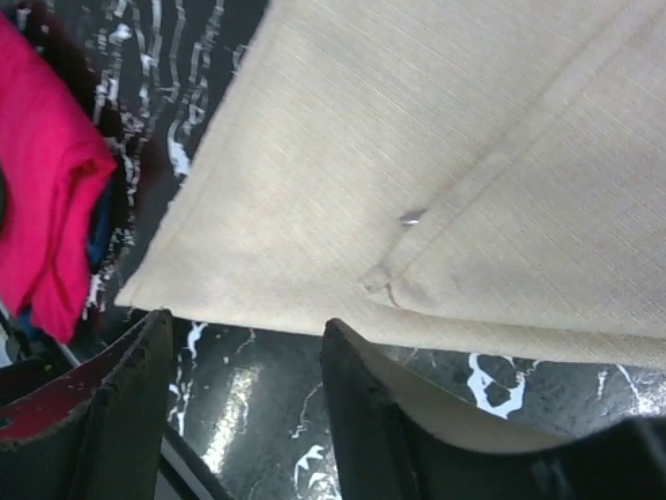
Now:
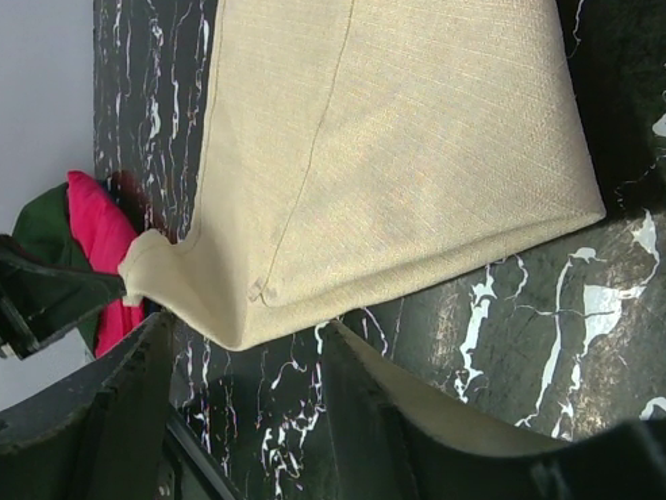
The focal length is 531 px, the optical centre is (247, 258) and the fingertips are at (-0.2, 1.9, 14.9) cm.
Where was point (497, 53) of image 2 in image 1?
out of view
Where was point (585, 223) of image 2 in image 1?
out of view
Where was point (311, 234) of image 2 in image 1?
[556, 226]
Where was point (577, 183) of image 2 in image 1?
out of view
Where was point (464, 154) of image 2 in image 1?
out of view
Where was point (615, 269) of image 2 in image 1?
out of view
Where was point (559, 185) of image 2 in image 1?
out of view
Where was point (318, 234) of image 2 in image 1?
[575, 231]
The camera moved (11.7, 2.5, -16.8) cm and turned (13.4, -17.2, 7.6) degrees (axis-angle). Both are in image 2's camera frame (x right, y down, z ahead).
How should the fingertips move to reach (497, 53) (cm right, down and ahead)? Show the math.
Same point in image 1: out of view, so can't triangulate
Estimated depth: about 19.5 cm
Right of the camera = (x - centre x) * depth / focal length = (497 - 247) * 19.5 / 531 = 9.2 cm
Down from the camera = (y - centre y) * depth / focal length = (53 - 258) * 19.5 / 531 = -7.5 cm
Offset = (right, down, depth) - fingertips = (9.2, -7.5, 19.5) - (-0.2, 1.9, 14.9) = (9.4, -9.4, 4.6) cm
Between the fingers? no
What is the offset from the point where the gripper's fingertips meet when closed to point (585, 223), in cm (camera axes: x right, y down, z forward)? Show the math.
Same point in image 1: out of view, so can't triangulate
Estimated depth: about 17.1 cm
Right of the camera = (x - centre x) * depth / focal length = (585 - 247) * 17.1 / 531 = 10.9 cm
Down from the camera = (y - centre y) * depth / focal length = (223 - 258) * 17.1 / 531 = -1.1 cm
Offset = (right, down, depth) - fingertips = (10.9, -1.1, 17.1) - (-0.2, 1.9, 14.9) = (11.1, -3.0, 2.2) cm
Between the fingers? no
